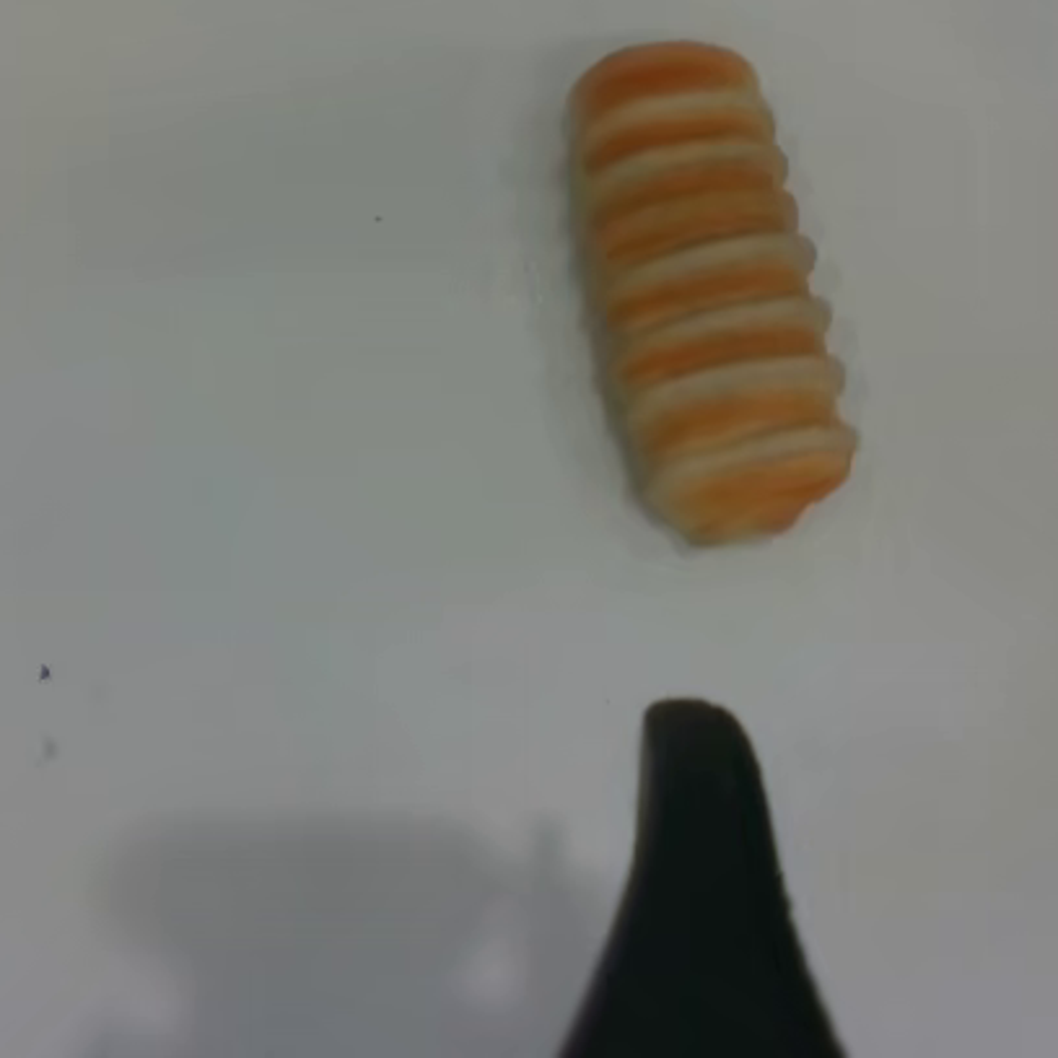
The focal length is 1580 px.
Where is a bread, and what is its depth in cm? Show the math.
Position in the image: (727, 377)
Edge pixels: (647, 44), (762, 533)
Apparent size = √((762 - 647)² + (533 - 44)²) = 502 px
Real size ≈ 14.6 cm
Distance from the camera = focal length × real size / apparent size = 1580 × 14.6 / 502 = 46.0 cm
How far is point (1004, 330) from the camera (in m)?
0.479
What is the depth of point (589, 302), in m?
0.477
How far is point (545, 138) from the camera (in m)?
0.490
